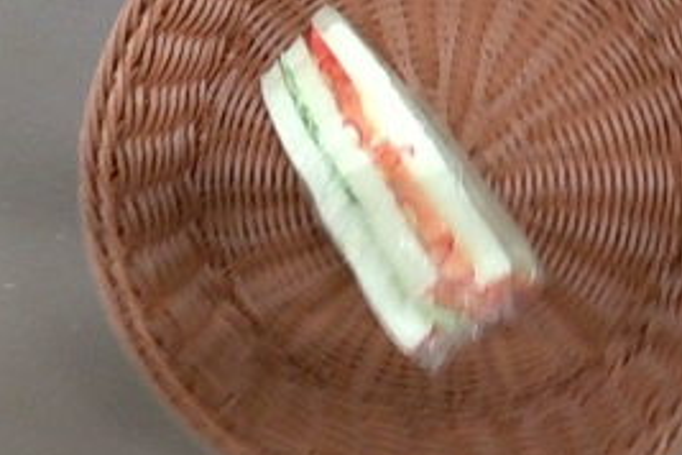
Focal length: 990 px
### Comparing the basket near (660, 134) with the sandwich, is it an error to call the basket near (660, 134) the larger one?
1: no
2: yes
1: no

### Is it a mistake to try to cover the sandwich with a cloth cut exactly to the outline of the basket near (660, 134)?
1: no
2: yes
1: no

